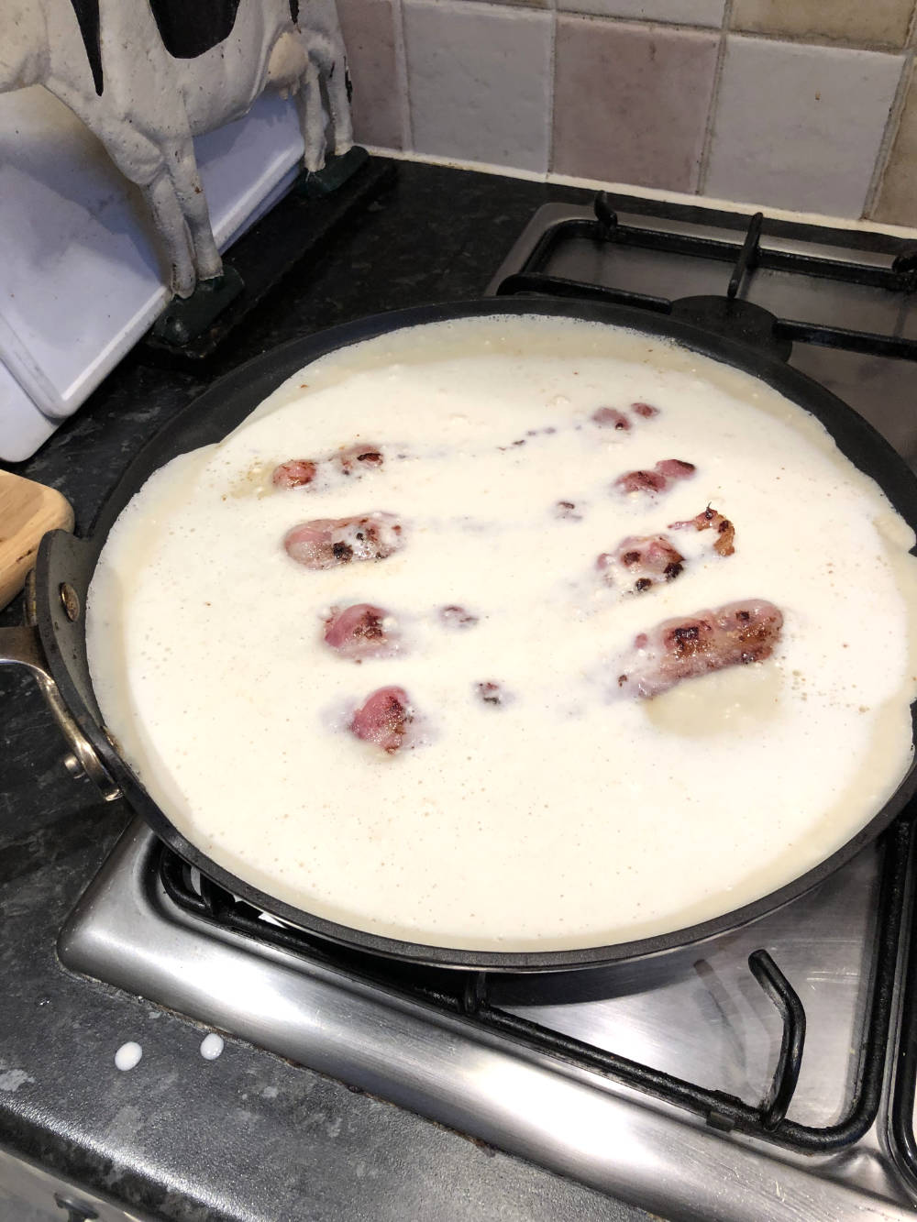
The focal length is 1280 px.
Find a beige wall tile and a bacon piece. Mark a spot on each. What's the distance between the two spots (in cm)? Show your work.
Beige wall tile: at (801, 125), depth ≈ 65.0 cm
Bacon piece: at (703, 644), depth ≈ 48.6 cm
Gap in the image plane ≈ 27.1 cm
Depth gap = 65.0 - 48.6 = 16.4 cm
Total distance = √(gap in the image plane² + depth gap²) = √(27.1² + 16.4²) = 31.7 cm
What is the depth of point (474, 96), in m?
0.712
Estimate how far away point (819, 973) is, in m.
0.447
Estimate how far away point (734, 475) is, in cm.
54.3
